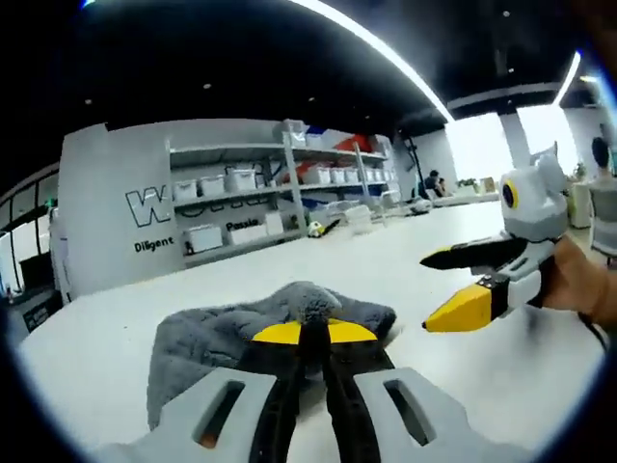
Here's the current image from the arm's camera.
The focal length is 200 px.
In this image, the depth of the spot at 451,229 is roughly 611 mm.
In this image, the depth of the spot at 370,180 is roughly 3728 mm.
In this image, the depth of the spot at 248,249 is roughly 2365 mm.
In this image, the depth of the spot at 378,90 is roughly 2744 mm.
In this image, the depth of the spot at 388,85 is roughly 2606 mm.
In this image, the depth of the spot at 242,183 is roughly 2125 mm.
